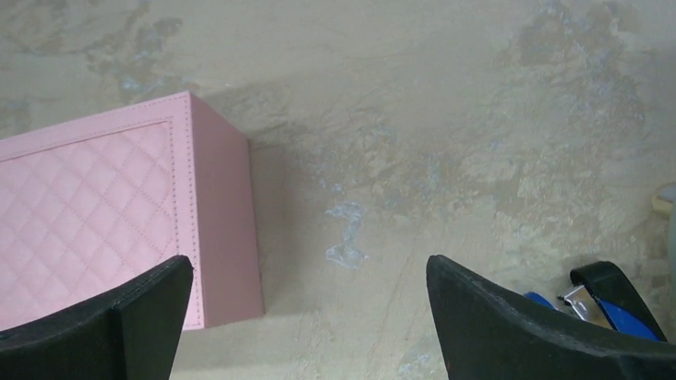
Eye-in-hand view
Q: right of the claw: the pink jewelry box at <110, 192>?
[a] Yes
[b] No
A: b
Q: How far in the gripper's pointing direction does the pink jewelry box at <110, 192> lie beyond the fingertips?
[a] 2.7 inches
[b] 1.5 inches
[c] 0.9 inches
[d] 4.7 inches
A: d
